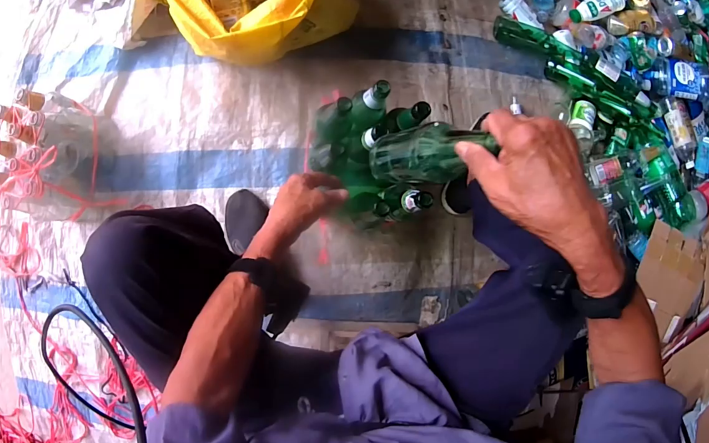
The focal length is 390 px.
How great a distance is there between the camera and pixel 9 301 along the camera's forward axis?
686mm

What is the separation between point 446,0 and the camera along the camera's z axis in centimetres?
87.2

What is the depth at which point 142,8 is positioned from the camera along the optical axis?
0.692 meters

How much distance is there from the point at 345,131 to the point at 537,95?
1.935 ft

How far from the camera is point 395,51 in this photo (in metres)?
0.852

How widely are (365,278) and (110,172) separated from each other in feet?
2.029

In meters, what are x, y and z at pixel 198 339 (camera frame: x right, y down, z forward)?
(-0.148, 0.115, 0.336)

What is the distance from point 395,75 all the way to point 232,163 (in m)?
0.415

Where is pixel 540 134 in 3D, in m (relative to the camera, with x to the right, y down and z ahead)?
(0.137, -0.062, 0.254)

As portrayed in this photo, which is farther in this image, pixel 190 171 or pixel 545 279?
pixel 190 171

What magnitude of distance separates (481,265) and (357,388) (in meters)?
0.565

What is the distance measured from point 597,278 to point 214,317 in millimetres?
346

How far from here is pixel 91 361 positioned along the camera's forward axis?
2.382ft

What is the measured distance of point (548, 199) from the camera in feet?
0.831

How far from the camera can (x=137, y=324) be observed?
1.085 ft

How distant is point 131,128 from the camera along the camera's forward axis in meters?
0.757

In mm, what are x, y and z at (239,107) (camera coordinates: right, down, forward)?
(-251, -250, 792)

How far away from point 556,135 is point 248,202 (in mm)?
613

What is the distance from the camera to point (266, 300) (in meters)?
0.410
